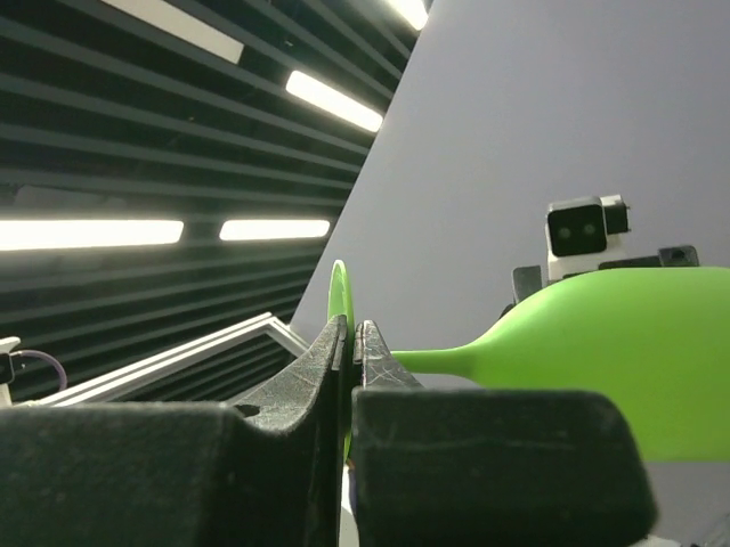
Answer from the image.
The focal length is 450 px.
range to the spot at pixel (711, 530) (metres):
0.73
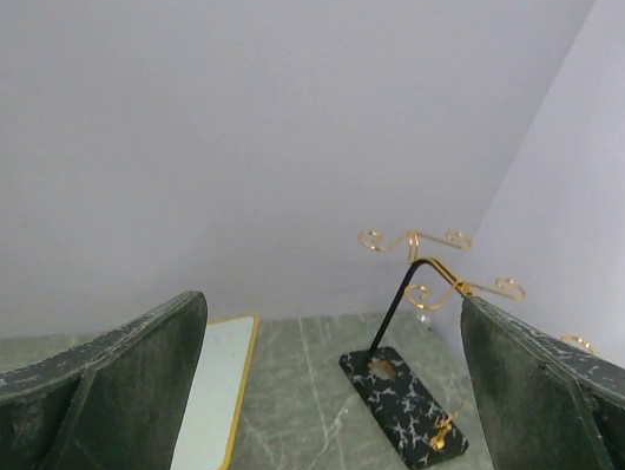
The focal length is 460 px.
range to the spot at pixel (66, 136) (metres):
0.63
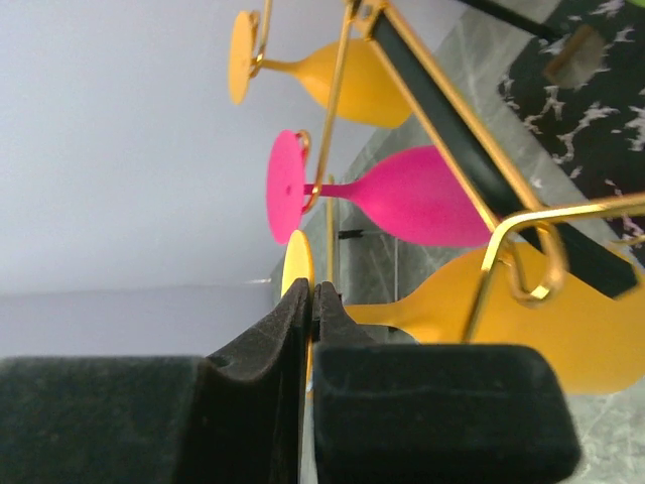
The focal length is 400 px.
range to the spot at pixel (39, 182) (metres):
0.59
